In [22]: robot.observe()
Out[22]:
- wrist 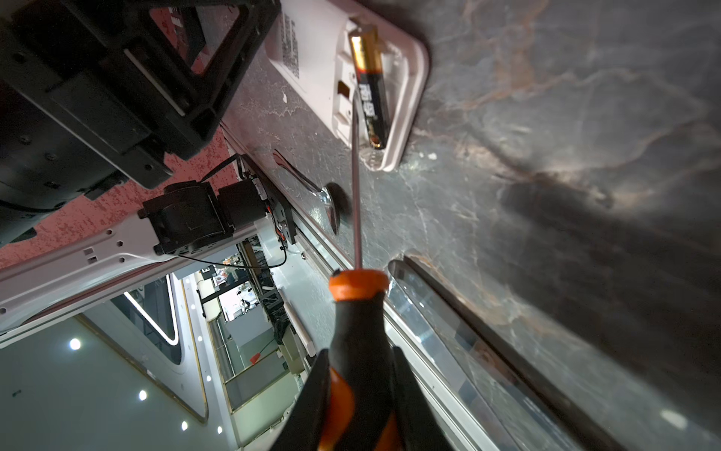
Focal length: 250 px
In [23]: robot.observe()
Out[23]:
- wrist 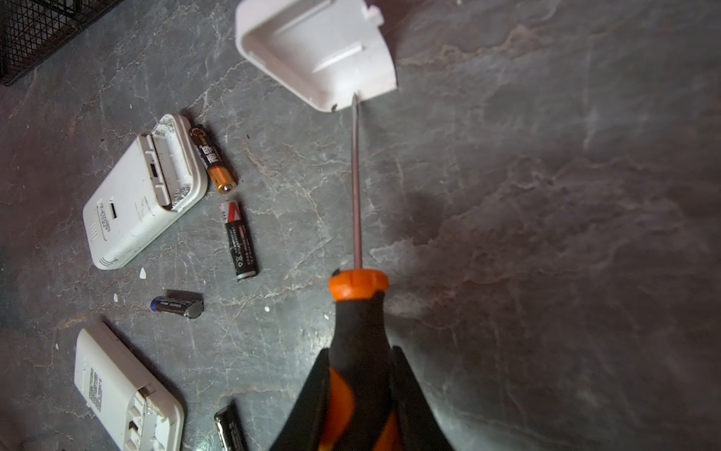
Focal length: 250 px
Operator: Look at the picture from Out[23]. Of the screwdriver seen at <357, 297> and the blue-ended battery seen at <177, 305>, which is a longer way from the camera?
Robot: The blue-ended battery
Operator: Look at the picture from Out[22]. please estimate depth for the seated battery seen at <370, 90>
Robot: 9.8 cm
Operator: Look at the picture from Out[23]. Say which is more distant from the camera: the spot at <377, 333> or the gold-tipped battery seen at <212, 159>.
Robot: The gold-tipped battery seen at <212, 159>
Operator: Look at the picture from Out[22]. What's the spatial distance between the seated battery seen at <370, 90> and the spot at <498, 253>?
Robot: 7.6 cm
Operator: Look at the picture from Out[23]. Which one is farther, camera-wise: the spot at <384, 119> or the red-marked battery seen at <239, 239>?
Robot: The red-marked battery seen at <239, 239>
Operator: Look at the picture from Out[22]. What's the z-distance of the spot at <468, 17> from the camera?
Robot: 7.5 cm
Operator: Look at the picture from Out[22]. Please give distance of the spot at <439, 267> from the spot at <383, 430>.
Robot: 7.8 cm
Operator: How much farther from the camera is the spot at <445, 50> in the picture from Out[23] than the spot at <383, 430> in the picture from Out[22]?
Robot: 3.3 cm
